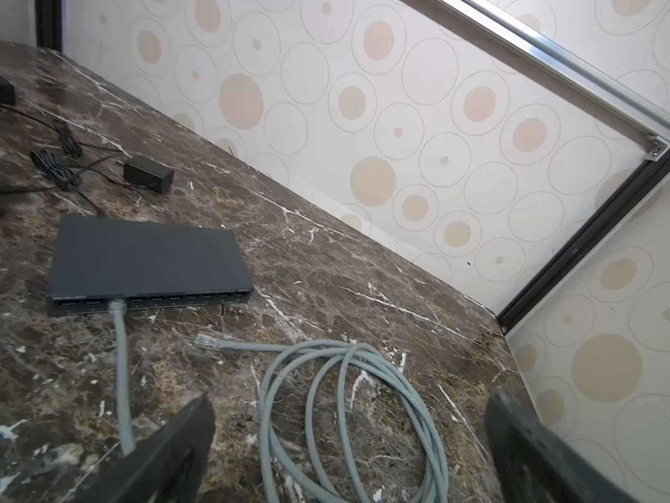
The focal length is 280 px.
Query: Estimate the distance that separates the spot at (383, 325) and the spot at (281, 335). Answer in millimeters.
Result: 161
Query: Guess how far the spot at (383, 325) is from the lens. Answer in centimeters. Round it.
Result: 41
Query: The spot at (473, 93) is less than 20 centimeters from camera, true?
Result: no
